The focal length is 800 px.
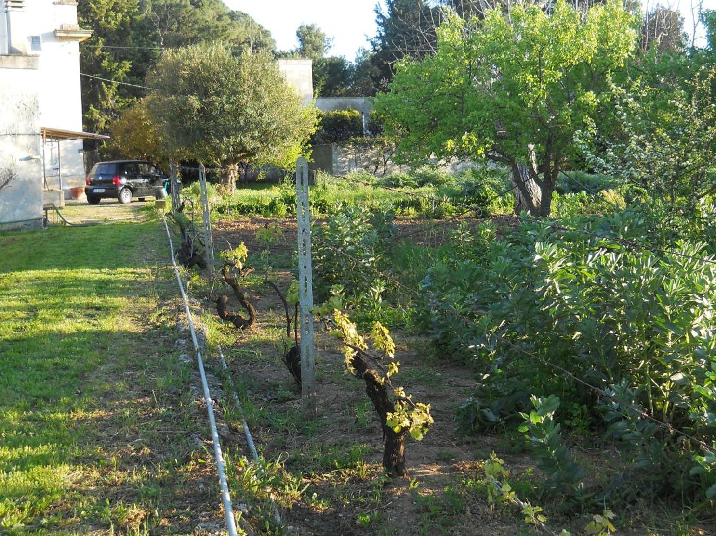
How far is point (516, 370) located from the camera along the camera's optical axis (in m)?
5.43

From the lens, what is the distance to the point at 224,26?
50.4m

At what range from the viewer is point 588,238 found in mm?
5645

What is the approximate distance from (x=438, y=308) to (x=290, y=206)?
14987mm

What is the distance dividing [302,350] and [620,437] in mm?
2603

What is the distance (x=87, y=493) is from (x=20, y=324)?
4.78 meters

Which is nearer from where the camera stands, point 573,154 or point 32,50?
point 573,154

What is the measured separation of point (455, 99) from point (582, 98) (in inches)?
115

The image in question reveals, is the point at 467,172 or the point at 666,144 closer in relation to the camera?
the point at 666,144

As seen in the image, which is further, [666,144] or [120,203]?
[120,203]

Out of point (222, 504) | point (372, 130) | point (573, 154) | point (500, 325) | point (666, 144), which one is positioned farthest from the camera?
point (372, 130)

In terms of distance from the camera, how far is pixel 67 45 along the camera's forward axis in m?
31.8

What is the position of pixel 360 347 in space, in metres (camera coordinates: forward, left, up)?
(5.31, -0.02, -0.52)

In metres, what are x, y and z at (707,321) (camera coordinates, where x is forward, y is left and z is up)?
(3.90, -1.71, -0.26)

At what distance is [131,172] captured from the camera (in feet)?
98.6

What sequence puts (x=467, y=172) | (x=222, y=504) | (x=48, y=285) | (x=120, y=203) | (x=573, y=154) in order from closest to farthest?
(x=222, y=504) < (x=48, y=285) < (x=573, y=154) < (x=467, y=172) < (x=120, y=203)

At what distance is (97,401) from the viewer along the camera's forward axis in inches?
242

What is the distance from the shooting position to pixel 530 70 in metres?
13.0

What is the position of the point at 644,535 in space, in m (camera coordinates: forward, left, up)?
(3.86, -1.38, -1.29)

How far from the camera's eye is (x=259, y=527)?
161 inches

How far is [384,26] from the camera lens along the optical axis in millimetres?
44111

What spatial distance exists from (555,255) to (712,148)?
5.12 m

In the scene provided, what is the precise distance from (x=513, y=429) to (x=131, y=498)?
2429mm
